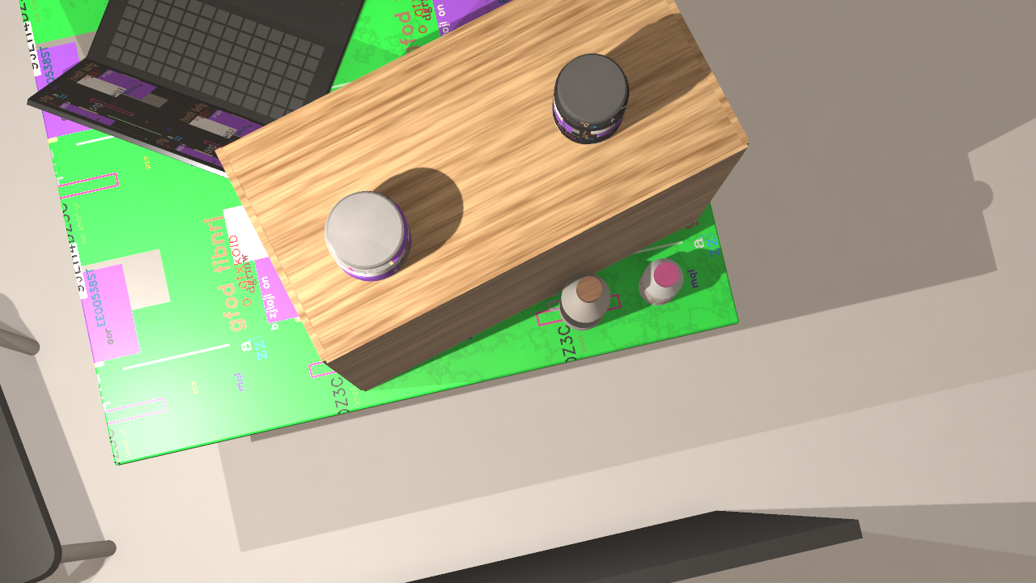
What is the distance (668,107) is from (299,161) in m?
0.385

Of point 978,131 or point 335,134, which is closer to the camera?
point 335,134

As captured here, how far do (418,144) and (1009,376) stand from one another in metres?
1.778

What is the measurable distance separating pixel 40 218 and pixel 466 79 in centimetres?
167.3

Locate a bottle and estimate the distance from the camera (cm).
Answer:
(583,301), 232.7 cm

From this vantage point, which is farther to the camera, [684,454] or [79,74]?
[684,454]

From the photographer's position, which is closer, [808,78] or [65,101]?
[65,101]

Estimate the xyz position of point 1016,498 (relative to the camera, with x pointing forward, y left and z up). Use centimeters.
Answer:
(344.9, -87.9, -36.4)

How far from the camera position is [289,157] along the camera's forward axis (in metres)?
2.012

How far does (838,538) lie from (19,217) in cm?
192.5

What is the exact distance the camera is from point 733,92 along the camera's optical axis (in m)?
3.522

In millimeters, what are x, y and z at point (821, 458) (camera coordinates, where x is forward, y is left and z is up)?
(3454, -535, -295)

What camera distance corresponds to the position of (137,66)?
256.0 cm

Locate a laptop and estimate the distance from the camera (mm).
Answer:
[201, 70], 2560 mm

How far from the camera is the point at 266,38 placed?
2.566 meters

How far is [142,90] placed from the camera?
252.4 centimetres

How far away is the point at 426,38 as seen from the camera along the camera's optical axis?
258.0 cm

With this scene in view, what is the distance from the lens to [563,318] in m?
2.512

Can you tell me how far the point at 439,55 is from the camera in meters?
2.025
